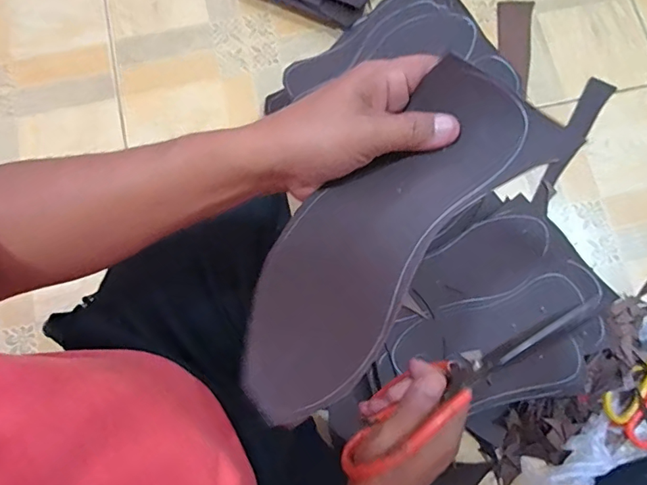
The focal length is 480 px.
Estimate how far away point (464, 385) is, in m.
0.334
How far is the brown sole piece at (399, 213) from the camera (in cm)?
30.2
